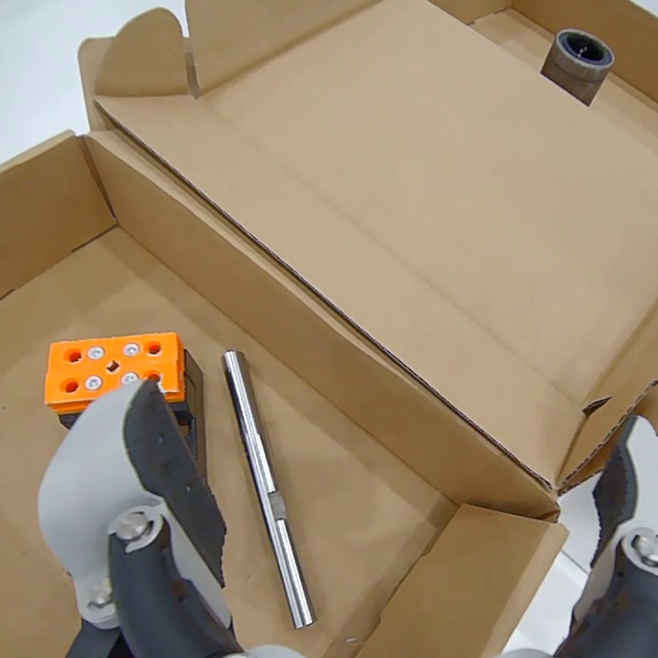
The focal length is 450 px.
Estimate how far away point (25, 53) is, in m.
1.244
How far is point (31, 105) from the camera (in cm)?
117.5
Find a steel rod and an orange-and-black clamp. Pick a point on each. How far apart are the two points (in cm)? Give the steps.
Steel rod: pixel (264, 489), depth ≈ 22.7 cm
Orange-and-black clamp: pixel (110, 369), depth ≈ 20.0 cm
Difference in the image plane ≈ 8.8 cm
Depth difference = 22.7 - 20.0 = 2.7 cm
Total distance = √(difference in the image plane² + depth difference²) = √(8.8² + 2.7²) = 9.2 cm
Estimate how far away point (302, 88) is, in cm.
28.8
